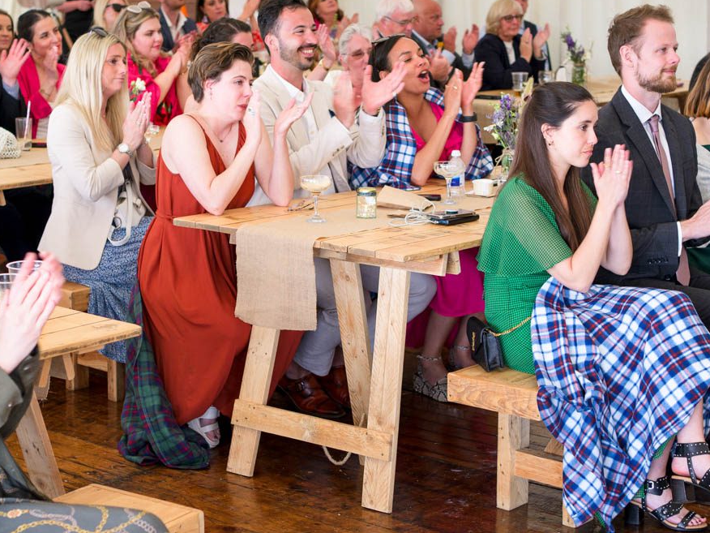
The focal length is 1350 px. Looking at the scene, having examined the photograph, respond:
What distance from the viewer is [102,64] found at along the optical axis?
4.72m

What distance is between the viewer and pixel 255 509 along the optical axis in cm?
393

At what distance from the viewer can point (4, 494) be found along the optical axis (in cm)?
252

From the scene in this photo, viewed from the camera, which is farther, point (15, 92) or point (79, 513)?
point (15, 92)

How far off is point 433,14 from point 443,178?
476 centimetres

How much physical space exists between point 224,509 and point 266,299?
2.06 ft

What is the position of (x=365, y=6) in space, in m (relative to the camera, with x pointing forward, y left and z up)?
(12.78, -0.10, 2.46)

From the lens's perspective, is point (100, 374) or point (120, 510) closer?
point (120, 510)

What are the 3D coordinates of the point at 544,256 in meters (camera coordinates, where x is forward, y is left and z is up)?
(3.61, -0.51, 0.03)

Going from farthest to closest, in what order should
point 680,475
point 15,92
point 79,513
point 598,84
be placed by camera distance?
point 598,84 → point 15,92 → point 680,475 → point 79,513

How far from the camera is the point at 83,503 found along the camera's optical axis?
262 centimetres

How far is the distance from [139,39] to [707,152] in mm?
2892

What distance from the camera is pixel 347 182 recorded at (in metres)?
5.10

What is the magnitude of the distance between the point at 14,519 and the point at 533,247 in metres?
1.71

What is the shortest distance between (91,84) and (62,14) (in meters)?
6.75

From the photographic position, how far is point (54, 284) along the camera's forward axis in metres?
2.29

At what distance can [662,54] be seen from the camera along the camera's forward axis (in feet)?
13.1

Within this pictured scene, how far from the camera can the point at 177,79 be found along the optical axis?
6.67m

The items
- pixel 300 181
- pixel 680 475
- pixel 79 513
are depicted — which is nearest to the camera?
pixel 79 513

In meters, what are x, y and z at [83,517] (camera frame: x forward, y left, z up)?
(2.39, 0.48, -0.44)

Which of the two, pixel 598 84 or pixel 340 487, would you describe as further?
pixel 598 84

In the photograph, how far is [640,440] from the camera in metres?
3.61

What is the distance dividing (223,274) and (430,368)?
1002 mm
